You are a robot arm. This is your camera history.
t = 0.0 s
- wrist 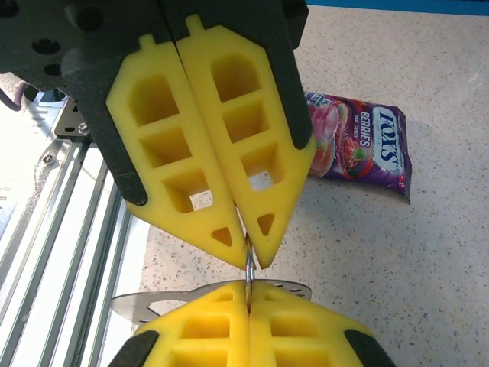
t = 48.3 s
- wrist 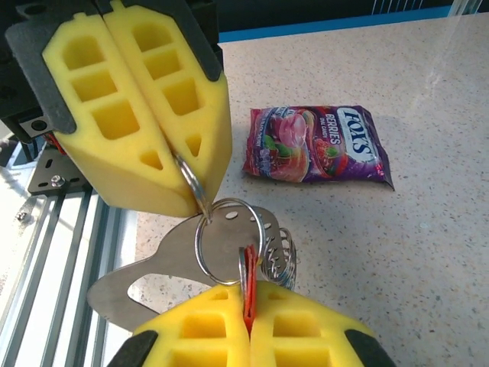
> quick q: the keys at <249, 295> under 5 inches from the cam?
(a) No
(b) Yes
(b)
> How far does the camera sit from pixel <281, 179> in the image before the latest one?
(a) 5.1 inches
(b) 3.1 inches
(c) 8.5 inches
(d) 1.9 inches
(b)
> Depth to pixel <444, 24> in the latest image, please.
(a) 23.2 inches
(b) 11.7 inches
(a)
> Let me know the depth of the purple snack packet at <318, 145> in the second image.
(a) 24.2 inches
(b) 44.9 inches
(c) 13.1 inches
(c)
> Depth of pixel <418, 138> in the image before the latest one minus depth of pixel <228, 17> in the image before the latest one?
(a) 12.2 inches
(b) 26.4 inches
(a)
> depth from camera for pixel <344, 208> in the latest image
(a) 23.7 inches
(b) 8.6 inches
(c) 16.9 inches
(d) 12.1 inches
(d)
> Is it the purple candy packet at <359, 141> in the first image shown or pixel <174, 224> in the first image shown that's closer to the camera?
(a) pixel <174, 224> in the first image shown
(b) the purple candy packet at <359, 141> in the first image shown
(a)
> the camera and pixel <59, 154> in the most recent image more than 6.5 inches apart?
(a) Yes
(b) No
(a)
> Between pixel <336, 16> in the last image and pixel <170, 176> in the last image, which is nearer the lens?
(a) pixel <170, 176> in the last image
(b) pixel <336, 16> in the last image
(a)
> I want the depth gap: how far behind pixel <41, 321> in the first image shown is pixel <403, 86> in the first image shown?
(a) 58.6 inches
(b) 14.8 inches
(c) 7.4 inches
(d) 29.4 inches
(c)
